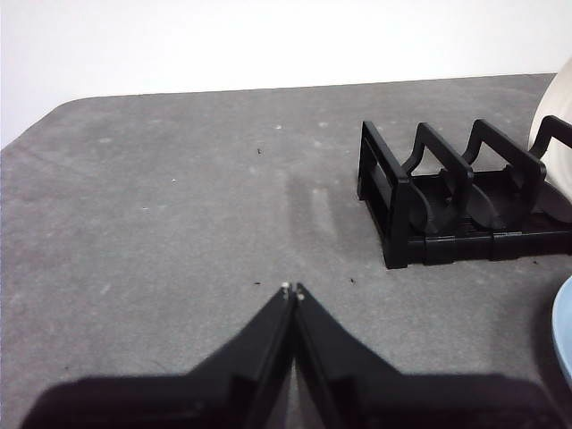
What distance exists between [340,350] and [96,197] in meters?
0.397

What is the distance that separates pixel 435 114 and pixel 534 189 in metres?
0.333

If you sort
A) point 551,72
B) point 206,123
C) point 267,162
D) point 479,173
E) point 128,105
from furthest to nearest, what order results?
point 551,72, point 128,105, point 206,123, point 267,162, point 479,173

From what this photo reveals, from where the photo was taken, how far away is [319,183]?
0.433 meters

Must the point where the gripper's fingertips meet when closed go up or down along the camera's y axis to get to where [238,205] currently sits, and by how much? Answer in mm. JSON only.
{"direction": "up", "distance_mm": 37}

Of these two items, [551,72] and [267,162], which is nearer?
[267,162]

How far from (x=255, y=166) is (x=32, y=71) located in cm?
49.8

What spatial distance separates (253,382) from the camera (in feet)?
0.235

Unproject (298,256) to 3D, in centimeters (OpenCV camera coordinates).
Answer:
(0.4, 3.4, 33.0)

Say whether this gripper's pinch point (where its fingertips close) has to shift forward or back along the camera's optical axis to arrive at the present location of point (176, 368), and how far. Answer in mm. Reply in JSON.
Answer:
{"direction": "forward", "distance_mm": 113}

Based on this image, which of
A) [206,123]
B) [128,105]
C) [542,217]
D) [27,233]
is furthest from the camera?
[128,105]

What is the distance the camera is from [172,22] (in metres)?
0.681

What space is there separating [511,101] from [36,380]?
27.20 inches

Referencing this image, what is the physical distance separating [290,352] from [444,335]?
0.180m

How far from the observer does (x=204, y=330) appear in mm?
269

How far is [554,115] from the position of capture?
40.1 cm

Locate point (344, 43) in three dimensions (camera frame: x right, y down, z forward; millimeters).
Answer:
(92, -306, 725)

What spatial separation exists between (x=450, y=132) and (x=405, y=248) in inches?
11.70

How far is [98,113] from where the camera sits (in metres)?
0.645

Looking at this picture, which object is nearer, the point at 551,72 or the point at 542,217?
the point at 542,217

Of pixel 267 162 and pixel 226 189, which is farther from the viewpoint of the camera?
pixel 267 162

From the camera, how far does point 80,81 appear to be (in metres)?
0.714

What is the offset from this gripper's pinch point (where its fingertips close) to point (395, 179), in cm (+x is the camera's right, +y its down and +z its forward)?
(7.2, -5.2, 15.0)

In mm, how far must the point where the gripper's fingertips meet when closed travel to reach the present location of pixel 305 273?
181

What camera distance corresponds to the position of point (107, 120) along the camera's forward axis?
0.615 metres

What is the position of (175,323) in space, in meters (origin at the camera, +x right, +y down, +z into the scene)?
(-0.079, 0.073, 0.275)

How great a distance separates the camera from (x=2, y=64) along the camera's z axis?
68.4 cm
